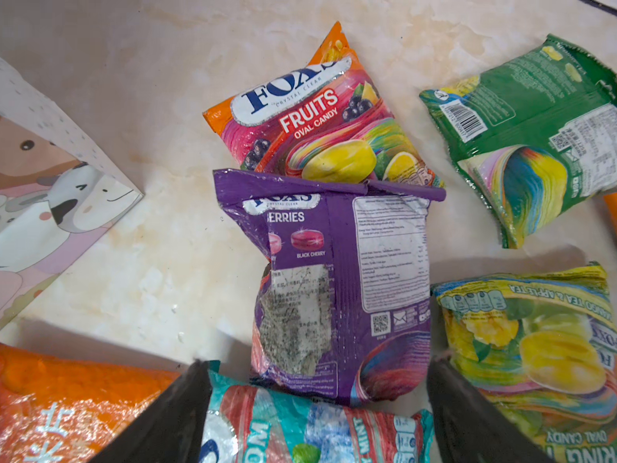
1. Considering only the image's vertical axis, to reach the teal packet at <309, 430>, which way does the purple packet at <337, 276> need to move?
Down
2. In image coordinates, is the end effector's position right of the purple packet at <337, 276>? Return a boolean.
False
